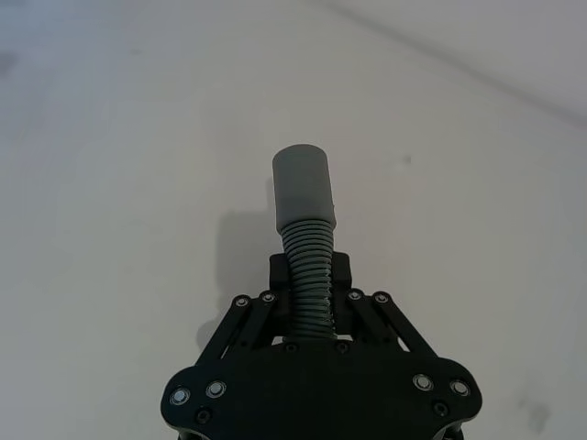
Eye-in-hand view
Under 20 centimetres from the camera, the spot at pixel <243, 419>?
yes

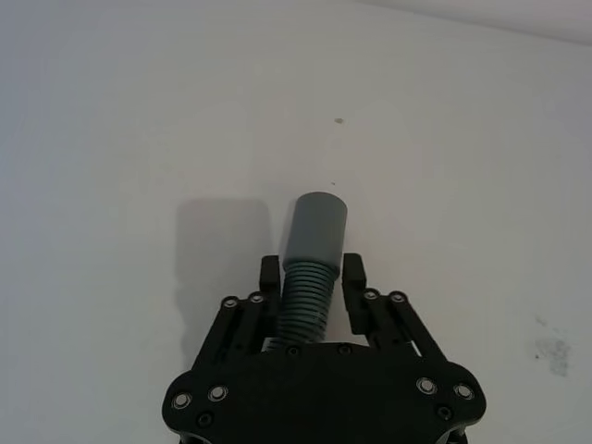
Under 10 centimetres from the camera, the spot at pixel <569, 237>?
no

